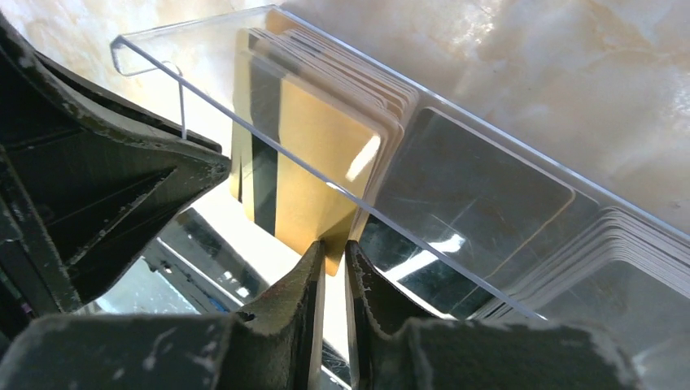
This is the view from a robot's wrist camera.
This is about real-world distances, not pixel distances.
As the crow flies, the spot at (355, 210) to the spot at (154, 273) is 347 millimeters.
The spot at (466, 67) sits 109 millimeters from the camera.
The distance from the camera to the spot at (355, 210) is 129 millimeters.
